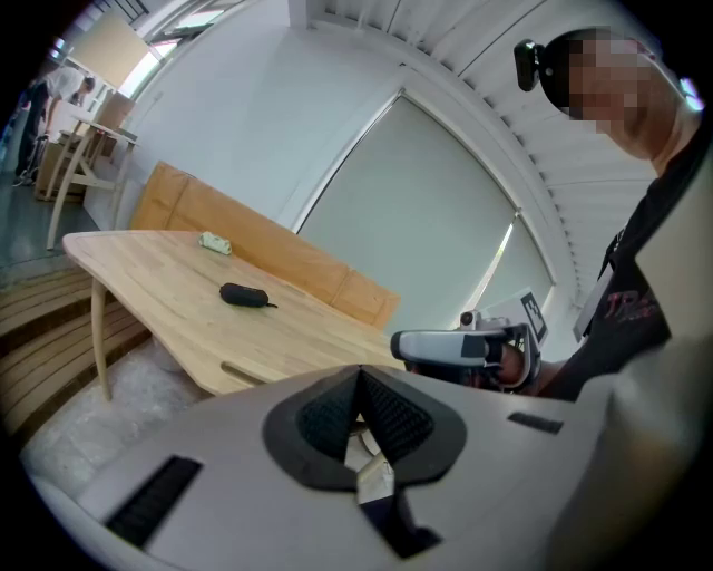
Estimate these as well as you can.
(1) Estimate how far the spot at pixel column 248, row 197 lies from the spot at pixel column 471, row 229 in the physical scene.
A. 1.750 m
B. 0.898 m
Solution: A
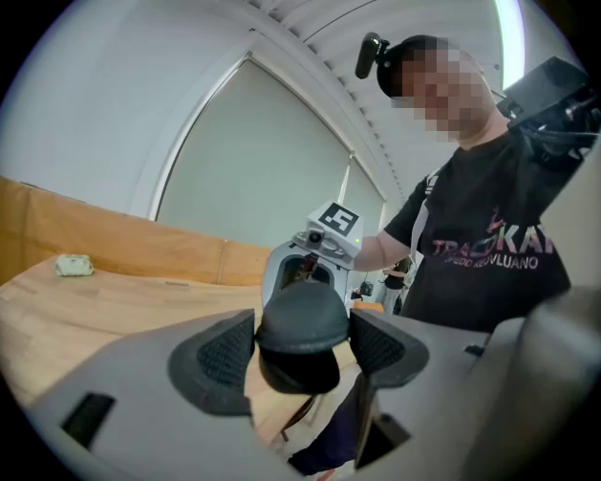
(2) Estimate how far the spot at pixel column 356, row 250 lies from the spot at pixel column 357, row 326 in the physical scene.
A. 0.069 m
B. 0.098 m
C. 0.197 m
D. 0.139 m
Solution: D
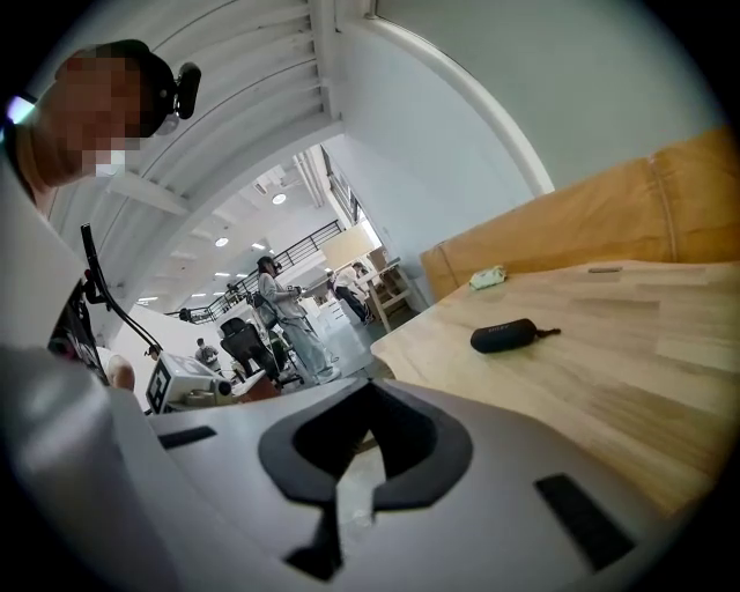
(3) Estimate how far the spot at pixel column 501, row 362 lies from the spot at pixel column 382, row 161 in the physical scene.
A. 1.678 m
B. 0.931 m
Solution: A
